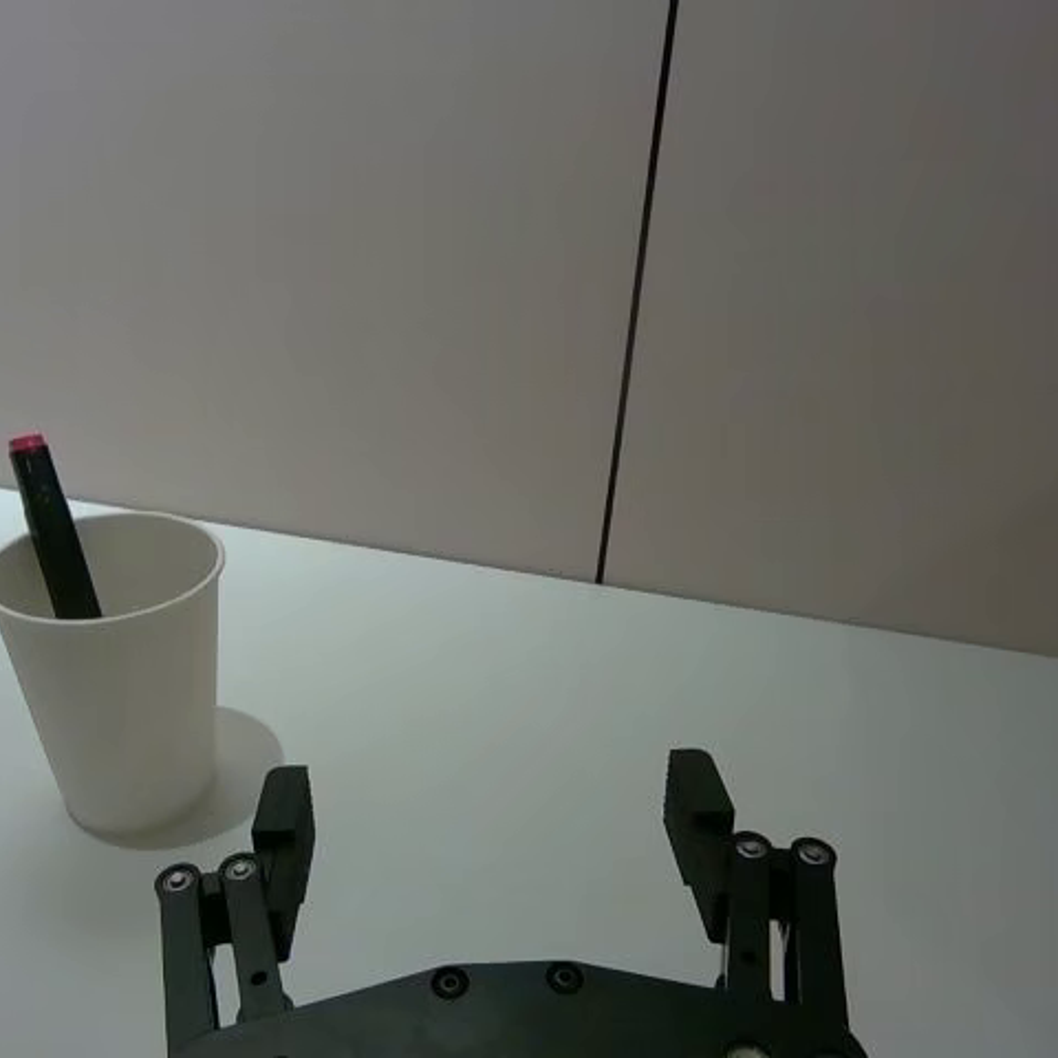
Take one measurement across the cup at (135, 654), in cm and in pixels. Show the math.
True span ≈ 13.0 cm
Opposite edges: (80, 519), (195, 801)
Span in pixels = √((195 - 80)² + (801 - 519)²) = 305 px
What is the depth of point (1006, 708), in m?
0.466
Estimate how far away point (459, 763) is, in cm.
41.6
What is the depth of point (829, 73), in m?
0.404
